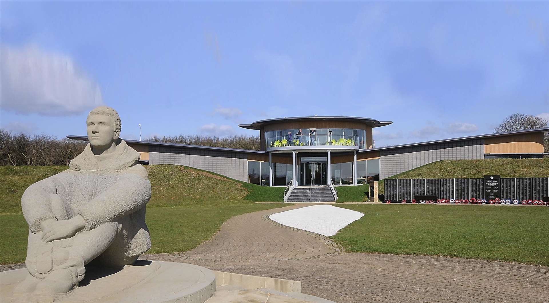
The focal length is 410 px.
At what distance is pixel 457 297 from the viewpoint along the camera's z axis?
6508 millimetres

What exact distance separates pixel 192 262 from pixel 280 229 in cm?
690

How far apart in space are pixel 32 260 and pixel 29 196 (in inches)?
27.9

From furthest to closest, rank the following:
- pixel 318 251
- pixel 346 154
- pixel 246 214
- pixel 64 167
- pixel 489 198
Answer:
1. pixel 346 154
2. pixel 64 167
3. pixel 489 198
4. pixel 246 214
5. pixel 318 251

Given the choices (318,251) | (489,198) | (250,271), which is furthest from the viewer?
(489,198)

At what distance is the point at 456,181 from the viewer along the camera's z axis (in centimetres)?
3017

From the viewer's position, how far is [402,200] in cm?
3088

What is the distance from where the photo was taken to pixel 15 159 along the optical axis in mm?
51969

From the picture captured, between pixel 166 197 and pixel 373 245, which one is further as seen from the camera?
pixel 166 197

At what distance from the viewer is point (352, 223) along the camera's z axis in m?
17.6

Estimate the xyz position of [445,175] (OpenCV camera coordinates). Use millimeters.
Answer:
(15115, 2083, 36094)

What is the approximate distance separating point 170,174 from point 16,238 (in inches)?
930

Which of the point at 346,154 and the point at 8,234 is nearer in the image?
the point at 8,234

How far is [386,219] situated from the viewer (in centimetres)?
1866

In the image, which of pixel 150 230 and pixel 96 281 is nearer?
pixel 96 281

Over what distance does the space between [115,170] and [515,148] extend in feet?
139

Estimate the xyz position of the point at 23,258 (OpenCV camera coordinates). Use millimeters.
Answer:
(-6197, 2659, 10094)

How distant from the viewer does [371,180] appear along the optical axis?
4188 cm

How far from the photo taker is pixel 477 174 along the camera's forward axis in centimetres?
3538

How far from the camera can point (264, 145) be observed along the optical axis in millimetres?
43250

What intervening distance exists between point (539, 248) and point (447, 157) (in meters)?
30.7

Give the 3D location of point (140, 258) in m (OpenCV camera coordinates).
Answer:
(-2.99, 2.39, 9.12)

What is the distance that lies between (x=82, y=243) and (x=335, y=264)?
6196 mm
